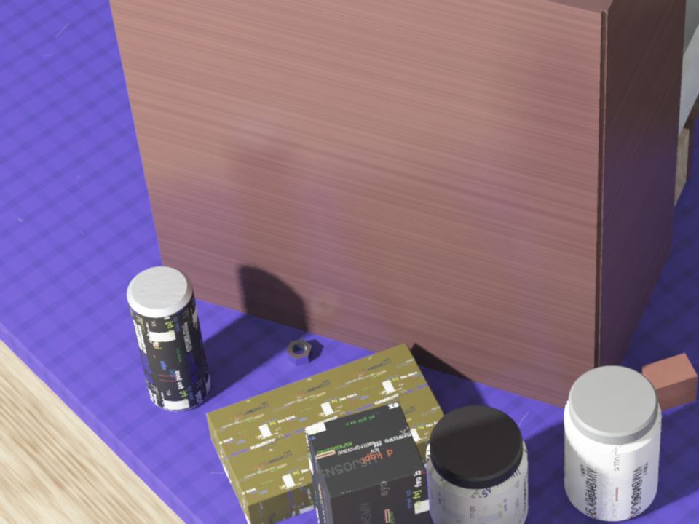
[INFO] viewer distance to the can seen at x=169, y=338: 6.0 feet
[INFO] dist the jar seen at x=477, y=468 to the block seen at x=673, y=380: 0.7 feet
[INFO] viewer distance to the block seen at x=673, y=380: 6.1 feet
[INFO] depth reading for the jar seen at x=477, y=468: 5.7 feet
[INFO] less depth (pixel x=255, y=176 vs pixel x=119, y=113): pixel x=255, y=176
[INFO] straight-line distance pixel x=272, y=364 to the nut seen at x=299, y=347: 0.1 feet
[INFO] z offset pixel x=179, y=383 from pixel x=602, y=25: 1.1 feet
[INFO] pixel x=661, y=104 to pixel x=179, y=383 dist: 1.5 feet
